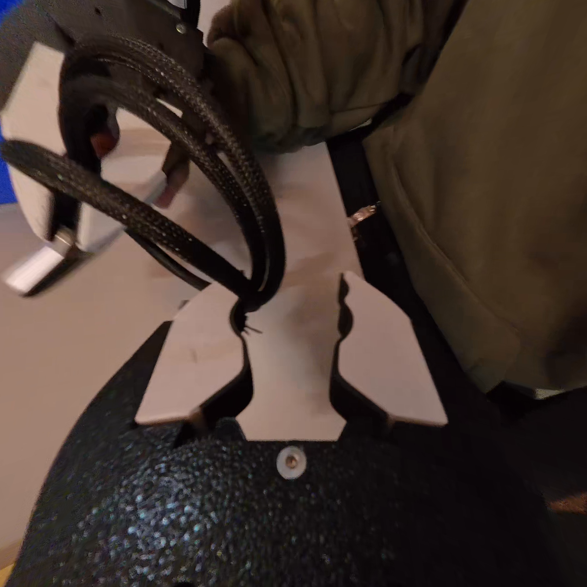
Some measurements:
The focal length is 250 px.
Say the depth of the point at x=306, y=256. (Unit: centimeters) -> About 27.6 centimeters
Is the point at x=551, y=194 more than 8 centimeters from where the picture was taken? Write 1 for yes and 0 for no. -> 1
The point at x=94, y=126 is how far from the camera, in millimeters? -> About 128 millimeters
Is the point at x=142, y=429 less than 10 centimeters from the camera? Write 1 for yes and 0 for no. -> 1
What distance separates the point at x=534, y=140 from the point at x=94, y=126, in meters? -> About 0.272 meters
